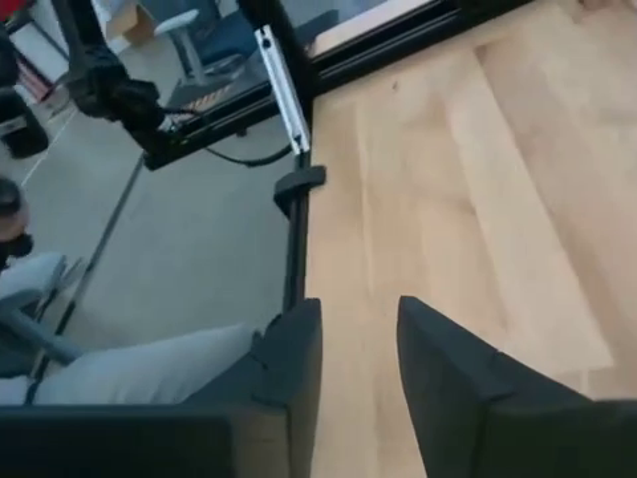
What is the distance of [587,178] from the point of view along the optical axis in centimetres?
30.6

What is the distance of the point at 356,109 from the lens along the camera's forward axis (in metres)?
0.502

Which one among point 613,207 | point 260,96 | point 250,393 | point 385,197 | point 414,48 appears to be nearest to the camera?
point 250,393

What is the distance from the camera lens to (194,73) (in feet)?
7.479

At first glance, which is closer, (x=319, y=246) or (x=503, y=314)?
(x=503, y=314)

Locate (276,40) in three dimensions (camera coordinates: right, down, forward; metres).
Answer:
(-0.049, -0.232, 0.503)

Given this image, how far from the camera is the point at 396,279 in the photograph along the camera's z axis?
33.0 centimetres

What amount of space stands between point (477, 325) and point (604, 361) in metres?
0.071

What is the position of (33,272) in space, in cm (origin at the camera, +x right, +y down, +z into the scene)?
(-50.5, 6.0, 75.9)

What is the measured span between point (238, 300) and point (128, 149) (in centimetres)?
208.2

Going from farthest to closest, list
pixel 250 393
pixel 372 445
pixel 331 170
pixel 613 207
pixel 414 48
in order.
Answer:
pixel 414 48 → pixel 331 170 → pixel 613 207 → pixel 372 445 → pixel 250 393

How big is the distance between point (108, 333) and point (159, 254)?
427 millimetres

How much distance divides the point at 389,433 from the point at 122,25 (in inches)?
214.72

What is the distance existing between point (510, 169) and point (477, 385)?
0.319 m

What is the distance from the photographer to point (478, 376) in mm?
66

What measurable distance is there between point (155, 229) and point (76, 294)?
52.8 centimetres

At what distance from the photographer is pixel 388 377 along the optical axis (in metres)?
0.284

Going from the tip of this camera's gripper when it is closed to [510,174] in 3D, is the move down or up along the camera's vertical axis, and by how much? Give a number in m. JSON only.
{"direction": "up", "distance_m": 0.070}

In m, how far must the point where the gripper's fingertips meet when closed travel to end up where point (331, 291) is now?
0.244

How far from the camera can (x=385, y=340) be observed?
0.988 ft

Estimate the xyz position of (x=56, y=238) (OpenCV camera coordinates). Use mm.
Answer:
(-1693, -4, 2769)

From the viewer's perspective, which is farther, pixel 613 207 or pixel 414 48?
pixel 414 48

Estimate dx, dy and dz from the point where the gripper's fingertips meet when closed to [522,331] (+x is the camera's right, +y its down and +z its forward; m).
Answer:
(0.114, 0.037, 0.153)

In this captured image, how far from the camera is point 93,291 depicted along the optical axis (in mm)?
2161

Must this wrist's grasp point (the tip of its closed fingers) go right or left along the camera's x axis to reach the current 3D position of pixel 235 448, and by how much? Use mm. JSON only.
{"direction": "left", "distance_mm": 18}

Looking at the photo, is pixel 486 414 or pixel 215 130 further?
pixel 215 130

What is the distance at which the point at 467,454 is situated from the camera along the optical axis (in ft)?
0.217
